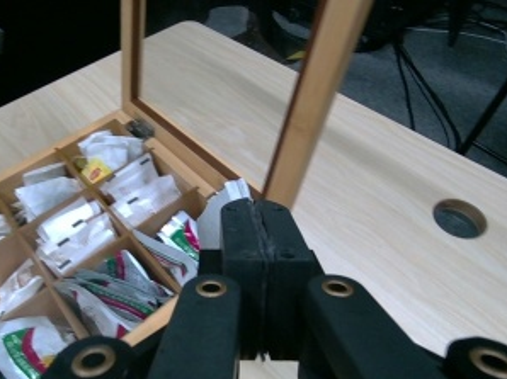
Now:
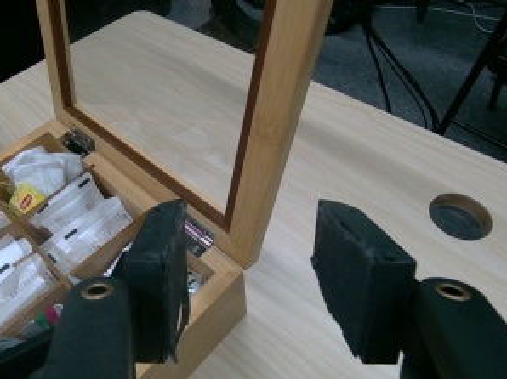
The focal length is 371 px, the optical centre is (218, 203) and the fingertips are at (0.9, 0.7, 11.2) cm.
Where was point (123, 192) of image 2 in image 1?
[177, 171]
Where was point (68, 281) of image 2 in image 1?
[133, 235]
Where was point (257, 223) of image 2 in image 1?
[286, 200]
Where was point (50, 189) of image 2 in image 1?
[115, 165]
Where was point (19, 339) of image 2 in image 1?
[93, 271]
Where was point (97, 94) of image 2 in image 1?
[150, 91]
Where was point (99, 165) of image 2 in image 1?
[157, 148]
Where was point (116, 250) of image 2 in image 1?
[166, 218]
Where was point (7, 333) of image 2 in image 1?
[85, 267]
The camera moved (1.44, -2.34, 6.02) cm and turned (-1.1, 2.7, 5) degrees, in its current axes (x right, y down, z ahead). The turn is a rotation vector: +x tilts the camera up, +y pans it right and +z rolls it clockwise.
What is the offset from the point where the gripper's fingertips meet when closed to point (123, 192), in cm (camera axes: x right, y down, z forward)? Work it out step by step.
Same point in image 1: (177, 171)
Lens distortion: small
With the camera's turn undone = (177, 171) rotated by (1.1, -2.7, -5) degrees = (156, 168)
Shift in x = 156 - 123 = 33 px
Pixels from centre = 156 - 218 = -62 px
Depth = (focal length * move right - pixels from centre * move ahead) / shift = (371 * 1.44 - (-62) * 6.02) / 33 = (534.24 - (-373.24)) / 33 = 907.48 / 33 = 27.5 cm
Right of the camera = (x - centre x) * depth / focal length = (123 - 218) * 27.5 / 371 = -7.0 cm
Down from the camera = (y - centre y) * depth / focal length = (192 - 203) * 27.5 / 371 = -0.8 cm
Offset = (right, down, depth) - fingertips = (-7.0, -0.8, 27.5) - (0.9, 0.7, 11.2) = (-7.9, -1.5, 16.3) cm
Would the fingertips close on that exact spot? no
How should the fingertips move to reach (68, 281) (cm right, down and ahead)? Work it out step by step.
Same point in image 1: (133, 235)
Lens distortion: small
With the camera's turn undone = (133, 235) rotated by (1.1, -2.7, -5) degrees = (117, 236)
Shift in x = 117 - 68 = 49 px
Pixels from centre = 117 - 218 = -101 px
Depth = (focal length * move right - pixels from centre * move ahead) / shift = (371 * 1.44 - (-101) * 6.02) / 49 = (534.24 - (-608.02)) / 49 = 1142.26 / 49 = 23.3 cm
Right of the camera = (x - centre x) * depth / focal length = (68 - 218) * 23.3 / 371 = -9.4 cm
Down from the camera = (y - centre y) * depth / focal length = (281 - 203) * 23.3 / 371 = 4.9 cm
Offset = (right, down, depth) - fingertips = (-9.4, 4.9, 23.3) - (0.9, 0.7, 11.2) = (-10.3, 4.2, 12.1) cm
Would the fingertips close on that exact spot? no
